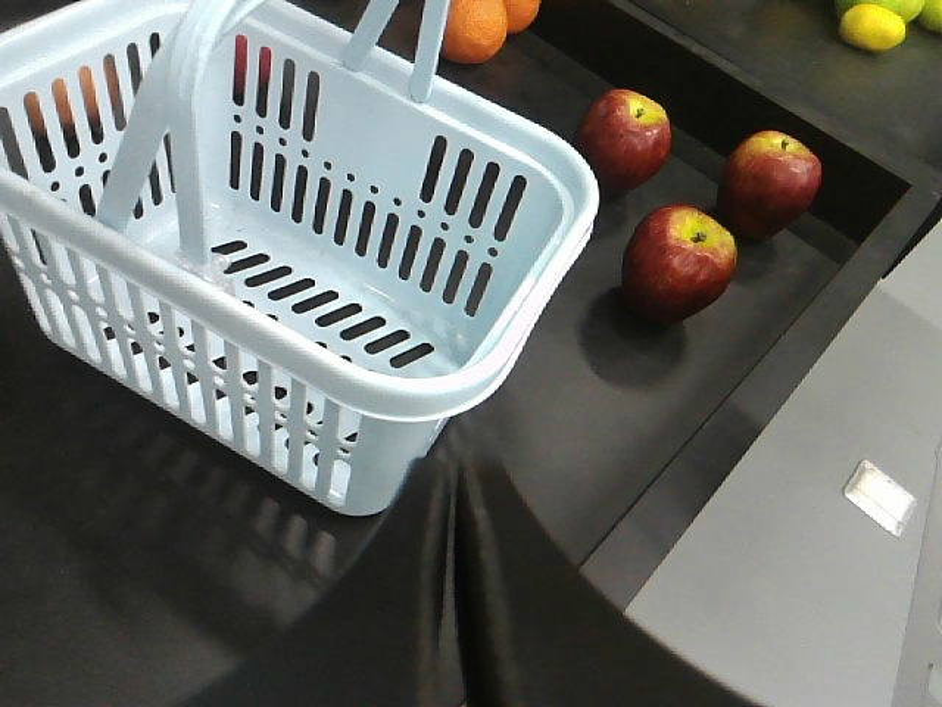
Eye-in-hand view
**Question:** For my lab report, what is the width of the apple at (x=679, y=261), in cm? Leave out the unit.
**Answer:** 6.7

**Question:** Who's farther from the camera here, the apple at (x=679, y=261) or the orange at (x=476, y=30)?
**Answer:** orange

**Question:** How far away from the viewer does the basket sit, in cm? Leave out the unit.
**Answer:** 47.8

